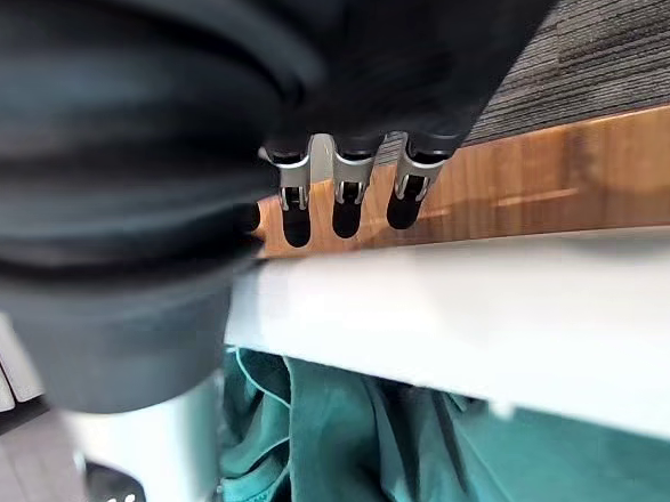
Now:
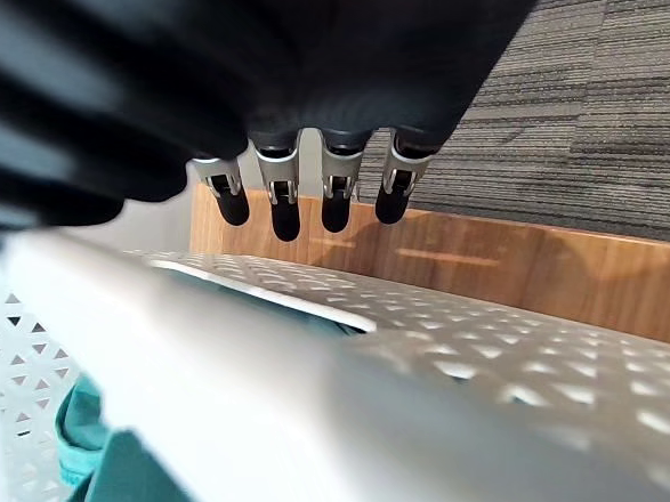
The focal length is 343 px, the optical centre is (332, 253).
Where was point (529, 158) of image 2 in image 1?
[519, 82]
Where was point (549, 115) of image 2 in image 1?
hidden
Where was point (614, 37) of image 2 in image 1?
out of view
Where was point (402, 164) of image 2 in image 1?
on the gripper
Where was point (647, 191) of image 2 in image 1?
[651, 75]
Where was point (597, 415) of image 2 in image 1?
out of view
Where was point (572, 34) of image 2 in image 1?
out of view
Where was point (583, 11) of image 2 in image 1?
out of view
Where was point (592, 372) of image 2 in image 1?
out of view
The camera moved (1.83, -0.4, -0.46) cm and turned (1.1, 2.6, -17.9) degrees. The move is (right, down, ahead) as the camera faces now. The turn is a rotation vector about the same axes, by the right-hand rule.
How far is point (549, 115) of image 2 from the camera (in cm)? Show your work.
Match in image 1: hidden, so can't triangulate
Depth ≈ 67.2 cm
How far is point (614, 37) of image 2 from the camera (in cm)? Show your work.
Match in image 1: out of view, so can't triangulate
Depth ≈ 61.0 cm
